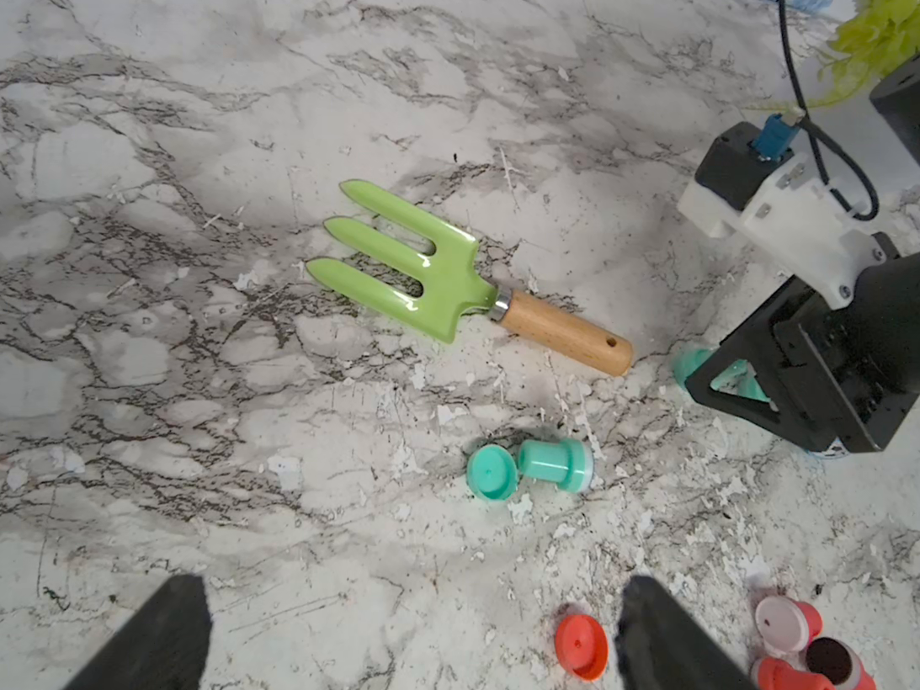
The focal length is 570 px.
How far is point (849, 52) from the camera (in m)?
0.351
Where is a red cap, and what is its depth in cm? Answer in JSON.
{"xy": [580, 636], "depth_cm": 28.5}
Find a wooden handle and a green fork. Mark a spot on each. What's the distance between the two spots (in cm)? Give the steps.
Wooden handle: pixel (546, 324), depth: about 31.9 cm
Green fork: pixel (457, 293), depth: about 32.5 cm
Offset in the image plane: about 5.2 cm
Depth offset = 32.5 - 31.9 = 0.6 cm
Straight-line distance = sqrt(offset in the image plane^2 + depth offset^2) = sqrt(5.2^2 + 0.6^2) = 5.2 cm
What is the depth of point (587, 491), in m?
0.318
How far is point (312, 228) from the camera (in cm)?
31.2
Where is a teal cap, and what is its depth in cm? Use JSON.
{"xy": [491, 471], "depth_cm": 29.5}
